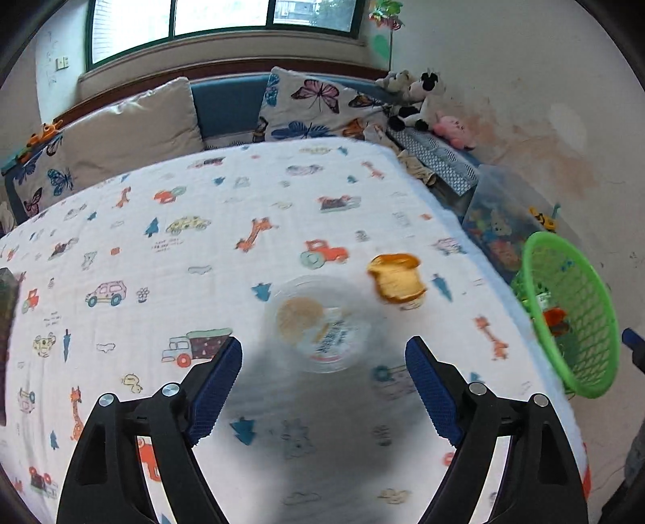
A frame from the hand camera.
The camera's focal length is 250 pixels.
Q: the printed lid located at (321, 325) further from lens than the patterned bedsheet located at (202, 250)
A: Nope.
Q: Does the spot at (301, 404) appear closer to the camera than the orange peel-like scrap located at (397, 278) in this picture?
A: Yep.
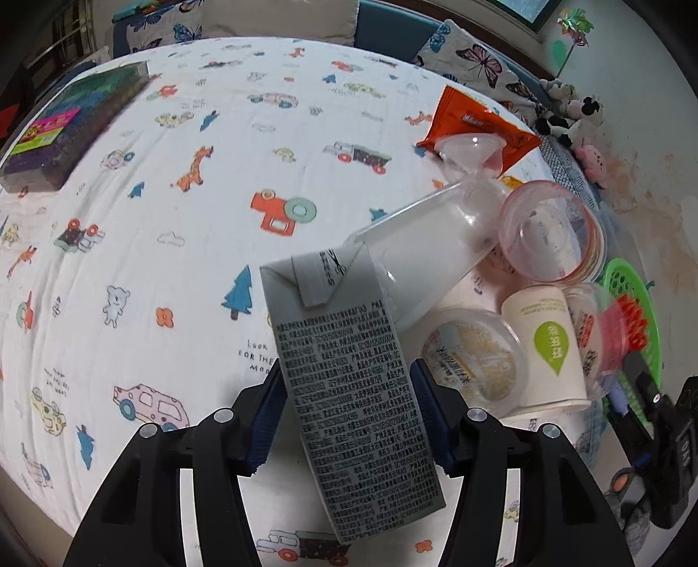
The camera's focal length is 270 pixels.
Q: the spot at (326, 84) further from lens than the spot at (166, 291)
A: Yep.
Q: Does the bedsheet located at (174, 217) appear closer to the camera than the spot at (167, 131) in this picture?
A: Yep.
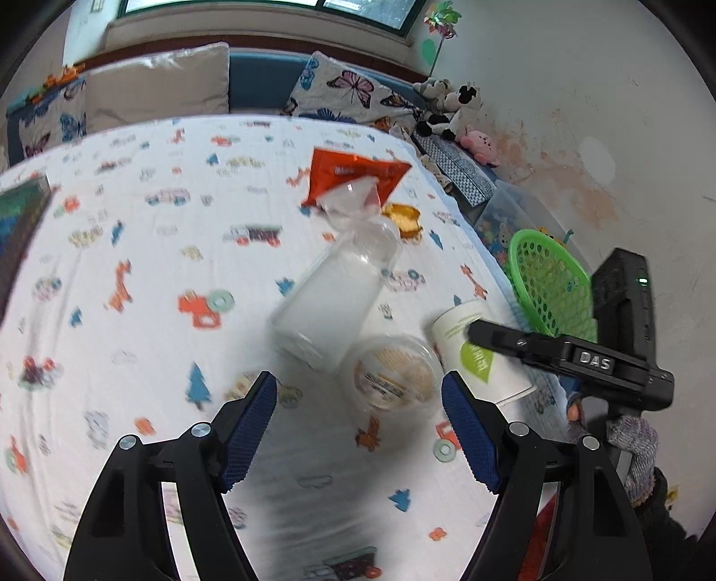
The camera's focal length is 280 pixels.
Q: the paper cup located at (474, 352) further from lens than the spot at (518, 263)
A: Nope.
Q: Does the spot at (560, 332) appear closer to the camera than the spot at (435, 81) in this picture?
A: Yep.
